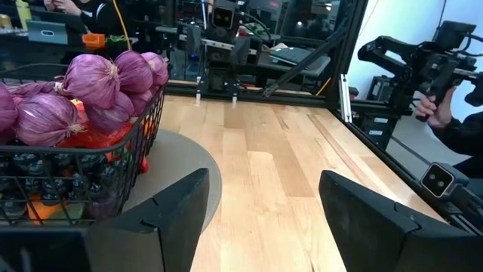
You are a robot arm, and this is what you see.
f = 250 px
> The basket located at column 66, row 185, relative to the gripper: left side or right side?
left
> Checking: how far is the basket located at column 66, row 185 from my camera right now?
about 0.247 m
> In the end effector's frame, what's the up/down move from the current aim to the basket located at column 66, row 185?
down: 0.074 m
